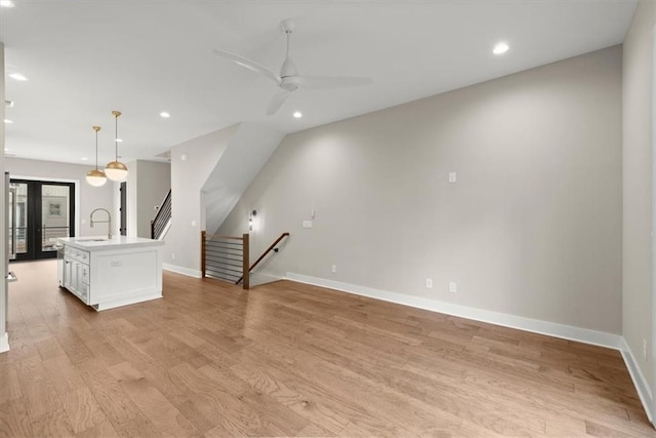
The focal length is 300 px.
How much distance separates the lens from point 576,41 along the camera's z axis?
9.29 feet

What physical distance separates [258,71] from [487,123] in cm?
282

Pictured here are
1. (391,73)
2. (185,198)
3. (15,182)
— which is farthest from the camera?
(15,182)

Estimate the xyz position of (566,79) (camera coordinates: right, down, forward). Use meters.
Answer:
(2.55, -1.49, 3.16)

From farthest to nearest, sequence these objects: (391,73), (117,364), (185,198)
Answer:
1. (185,198)
2. (391,73)
3. (117,364)

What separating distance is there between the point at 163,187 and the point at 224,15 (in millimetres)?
7713

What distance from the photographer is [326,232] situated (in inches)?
213

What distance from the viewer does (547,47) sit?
2936mm

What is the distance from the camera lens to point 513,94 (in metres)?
3.47

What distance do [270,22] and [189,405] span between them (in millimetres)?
3045

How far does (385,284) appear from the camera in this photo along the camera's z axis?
4.62 meters

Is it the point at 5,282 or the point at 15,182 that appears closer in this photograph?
the point at 5,282

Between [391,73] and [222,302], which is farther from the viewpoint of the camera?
[222,302]

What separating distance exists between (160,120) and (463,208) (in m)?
5.05

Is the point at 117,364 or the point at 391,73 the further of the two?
the point at 391,73

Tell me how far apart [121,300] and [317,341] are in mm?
3055

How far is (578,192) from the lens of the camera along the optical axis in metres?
3.10

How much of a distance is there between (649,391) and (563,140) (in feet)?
7.72

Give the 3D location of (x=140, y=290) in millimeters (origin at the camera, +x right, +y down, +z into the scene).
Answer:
(-2801, 1074, 4430)

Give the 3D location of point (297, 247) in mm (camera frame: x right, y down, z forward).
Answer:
(-599, 569, 5863)

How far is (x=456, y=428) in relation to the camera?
6.09 feet

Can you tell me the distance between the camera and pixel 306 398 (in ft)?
7.06

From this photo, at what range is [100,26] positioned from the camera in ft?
8.38
